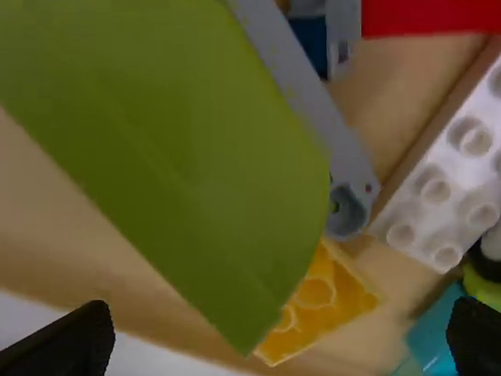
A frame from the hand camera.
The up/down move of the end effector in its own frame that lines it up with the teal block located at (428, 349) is 3.6 cm down.
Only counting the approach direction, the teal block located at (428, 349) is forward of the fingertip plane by 2.0 cm.
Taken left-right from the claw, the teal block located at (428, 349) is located 5.3 cm right.
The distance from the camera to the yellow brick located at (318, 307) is 11.7 cm.
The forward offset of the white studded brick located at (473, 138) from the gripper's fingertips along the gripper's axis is 2.1 cm.
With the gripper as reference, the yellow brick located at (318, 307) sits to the right.
